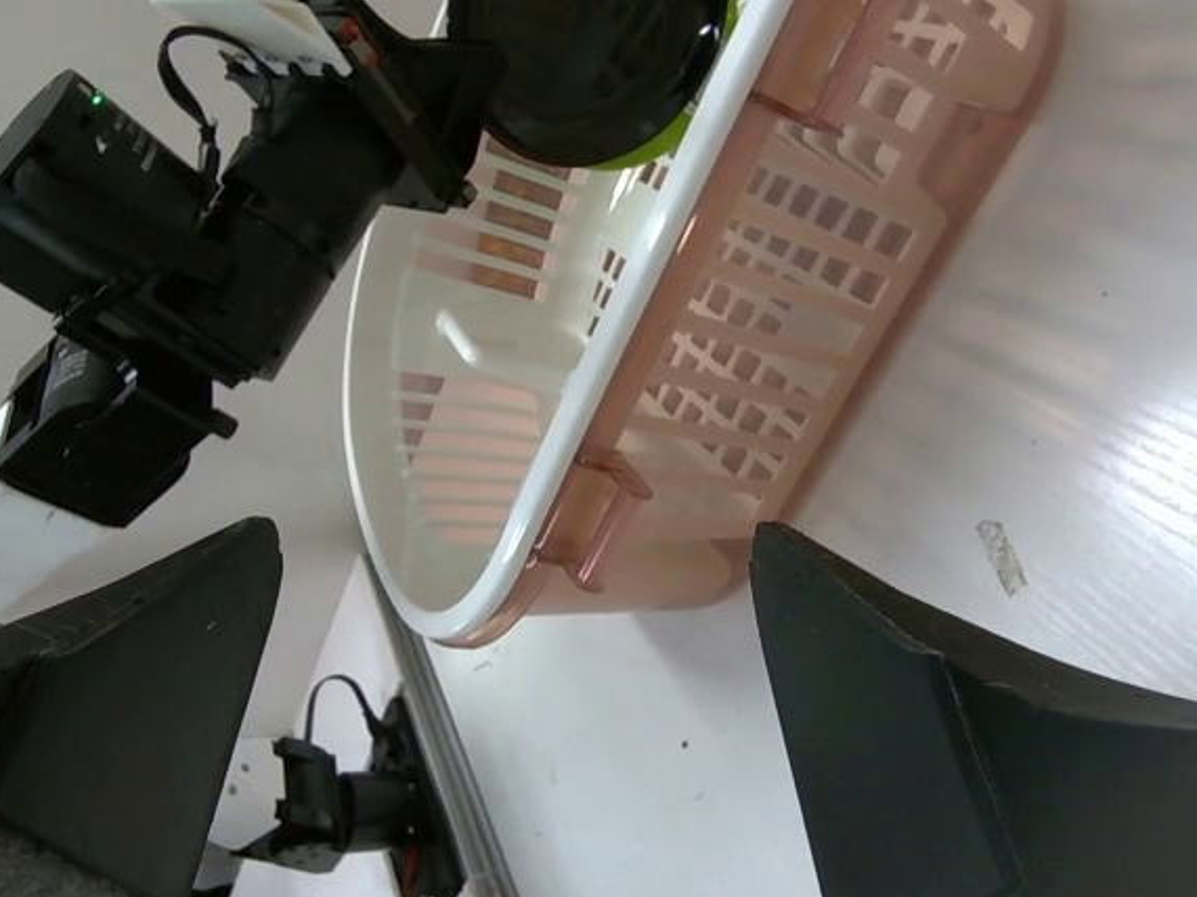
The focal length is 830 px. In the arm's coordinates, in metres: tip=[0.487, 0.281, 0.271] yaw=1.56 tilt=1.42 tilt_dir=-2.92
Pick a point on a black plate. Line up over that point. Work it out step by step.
Black plate: at (606, 22)
Going straight down, the gripper lands at: (1147, 653)
Error right in the image ~ -0.105 m
Error up in the image ~ 0.312 m
Image right, in the arm's axes = (cos(yaw), sin(yaw)) = (cos(1.56), sin(1.56)) = (0.011, 1.000)
Image up, in the arm's axes = (-sin(yaw), cos(yaw)) = (-1.000, 0.011)
Move = error right * image right + error up * image up = -0.105 * (0.011, 1.000) + 0.312 * (-1.000, 0.011) = (-0.313, -0.102) m
New position = tip + move = (0.487, 0.281) + (-0.313, -0.102) = (0.174, 0.179) m
Distance to move = sqrt((-0.313)**2 + (-0.102)**2) = 0.329 m
Already lined up (within 0.02 m)? 0.329 >= 0.02, so no
